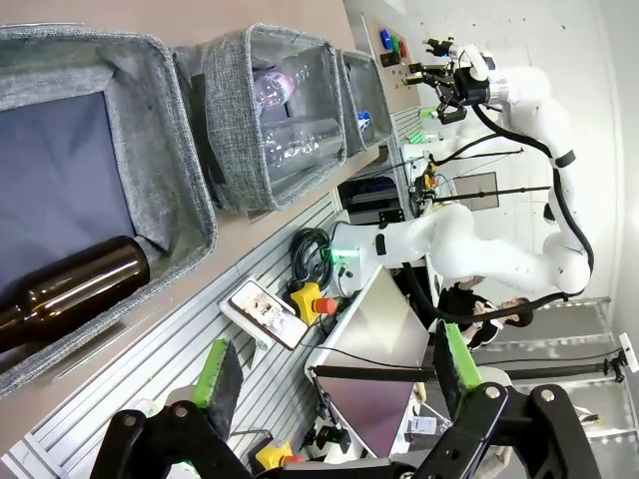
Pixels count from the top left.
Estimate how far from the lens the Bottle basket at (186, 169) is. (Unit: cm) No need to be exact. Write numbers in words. thirty-two centimetres
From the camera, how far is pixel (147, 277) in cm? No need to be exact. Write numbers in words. twenty-eight centimetres
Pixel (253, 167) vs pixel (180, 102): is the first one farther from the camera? yes
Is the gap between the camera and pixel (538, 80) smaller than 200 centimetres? yes
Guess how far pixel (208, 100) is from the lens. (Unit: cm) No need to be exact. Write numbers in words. thirty-six centimetres
